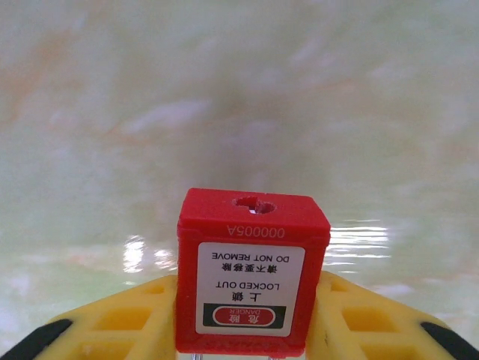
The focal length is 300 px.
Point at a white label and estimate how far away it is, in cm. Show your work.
Pixel: (248, 283)
Endpoints: (197, 287), (297, 292)
Span in the image = √((297 − 197)² + (292 − 287)²) = 100 px
Actual span ≈ 2.6 cm
Depth = focal length × actual span / span in the image = 300 × 2.6 / 100 = 7.8 cm
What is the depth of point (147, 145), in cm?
10.4
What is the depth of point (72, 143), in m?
0.101
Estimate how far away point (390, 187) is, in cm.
12.1
